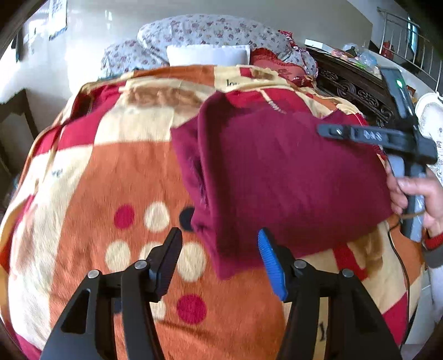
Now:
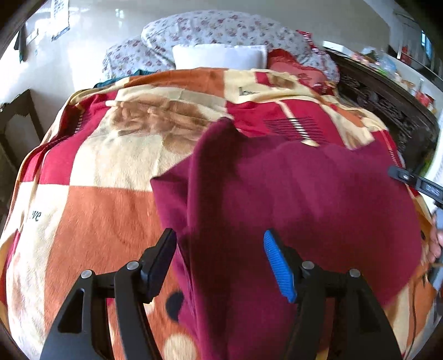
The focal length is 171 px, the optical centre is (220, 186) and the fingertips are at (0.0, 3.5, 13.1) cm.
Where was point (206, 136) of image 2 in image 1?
[208, 101]
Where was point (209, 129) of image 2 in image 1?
[209, 98]
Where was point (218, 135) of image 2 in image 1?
[215, 101]
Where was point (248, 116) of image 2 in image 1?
[234, 100]
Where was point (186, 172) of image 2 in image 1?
[195, 123]
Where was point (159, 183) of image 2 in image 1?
[176, 131]
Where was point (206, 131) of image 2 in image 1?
[207, 99]
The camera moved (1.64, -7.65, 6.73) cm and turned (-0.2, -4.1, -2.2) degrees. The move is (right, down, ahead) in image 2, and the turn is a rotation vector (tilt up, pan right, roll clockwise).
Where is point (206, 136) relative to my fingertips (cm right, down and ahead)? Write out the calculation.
In image 1: (208, 101)
Lens distortion: too large to triangulate
Depth by eye ≈ 15.4 cm
Right of the camera = (x - centre x) * depth / focal length = (206 - 220) * 15.4 / 171 = -1.3 cm
Down from the camera = (y - centre y) * depth / focal length = (136 - 186) * 15.4 / 171 = -4.5 cm
From the fingertips = (right, down, depth) - fingertips = (-1.3, -4.5, 15.4) - (0.0, 3.5, 13.1) = (-1.3, -8.0, 2.3) cm
Between the fingers? no
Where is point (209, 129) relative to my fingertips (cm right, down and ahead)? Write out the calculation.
In image 1: (209, 98)
Lens distortion: too large to triangulate
Depth by eye ≈ 15.9 cm
Right of the camera ≈ -1.1 cm
Down from the camera ≈ -5.6 cm
From the fingertips = (right, down, depth) - fingertips = (-1.1, -5.6, 15.9) - (0.0, 3.5, 13.1) = (-1.1, -9.1, 2.8) cm
Between the fingers? no
